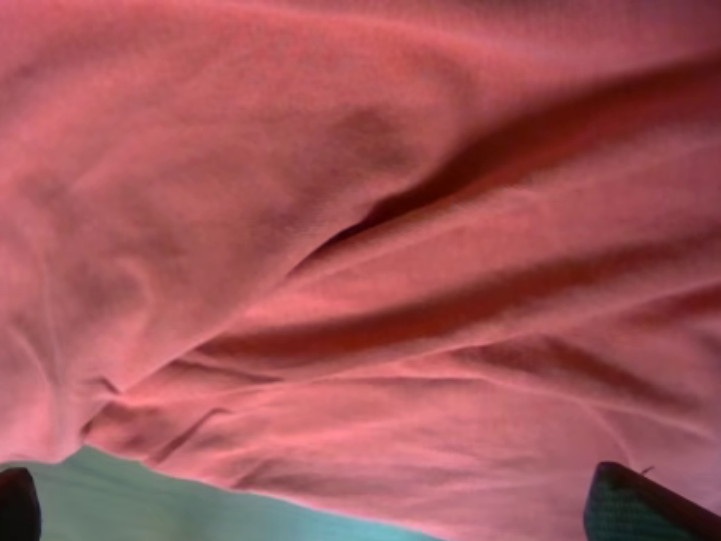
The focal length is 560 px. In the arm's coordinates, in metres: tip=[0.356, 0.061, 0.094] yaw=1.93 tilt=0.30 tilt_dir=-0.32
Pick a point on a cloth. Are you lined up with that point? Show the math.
Cloth: pixel (378, 258)
Where the gripper would land: (372, 217)
Offset right in the image ≈ 0.003 m
Offset up in the image ≈ -0.015 m
Image right, in the arm's axes = (cos(yaw), sin(yaw)) = (cos(1.93), sin(1.93)) = (-0.352, 0.936)
Image up, in the arm's axes = (-sin(yaw), cos(yaw)) = (-0.936, -0.352)
Move = offset right × image right + offset up × image up = 0.003 × (-0.352, 0.936) + (-0.015) × (-0.936, -0.352) = (0.013, 0.008) m
New position = tip + move = (0.356, 0.061) + (0.013, 0.008) = (0.369, 0.069) m
Distance to move = √(0.013² + 0.008²) = 0.015 m
Lined up (within 0.02 m)? 0.015 < 0.02, so yes
